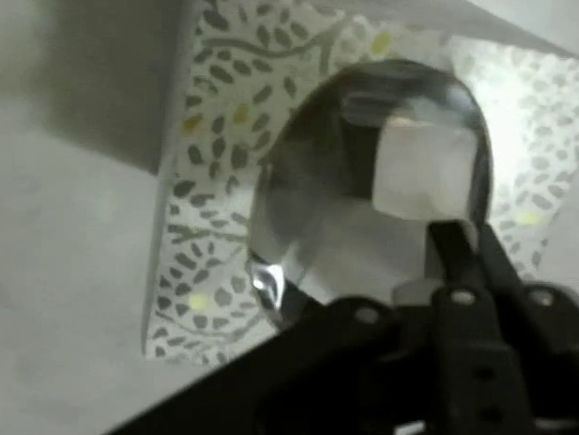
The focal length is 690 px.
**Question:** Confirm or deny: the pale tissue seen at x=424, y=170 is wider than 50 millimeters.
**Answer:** nope

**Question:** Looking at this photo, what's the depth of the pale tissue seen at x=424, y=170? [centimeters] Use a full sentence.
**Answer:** The camera is separated from the pale tissue seen at x=424, y=170 by 17 centimeters.

